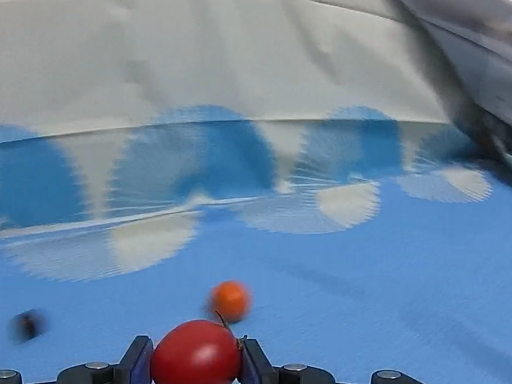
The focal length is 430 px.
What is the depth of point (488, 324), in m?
0.351
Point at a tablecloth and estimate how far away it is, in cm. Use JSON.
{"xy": [428, 311], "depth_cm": 38.3}
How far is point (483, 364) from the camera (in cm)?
30.6
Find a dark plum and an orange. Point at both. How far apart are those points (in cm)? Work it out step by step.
Dark plum: pixel (27, 324), depth ≈ 38.3 cm
Orange: pixel (231, 298), depth ≈ 39.3 cm
Gap across the image ≈ 19.7 cm
Depth gap = 39.3 - 38.3 = 1.0 cm
Total distance = sqrt(gap across the image^2 + depth gap^2) = sqrt(19.7^2 + 1.0^2) = 19.7 cm
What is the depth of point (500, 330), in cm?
34.0
